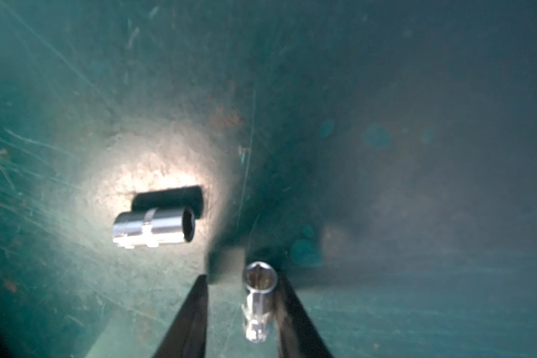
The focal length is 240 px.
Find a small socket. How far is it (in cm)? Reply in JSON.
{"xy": [259, 298], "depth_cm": 8.4}
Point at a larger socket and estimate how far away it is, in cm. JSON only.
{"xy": [154, 230], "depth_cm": 7.9}
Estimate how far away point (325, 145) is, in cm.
7.4
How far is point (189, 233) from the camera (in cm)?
8.3
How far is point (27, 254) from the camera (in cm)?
10.6
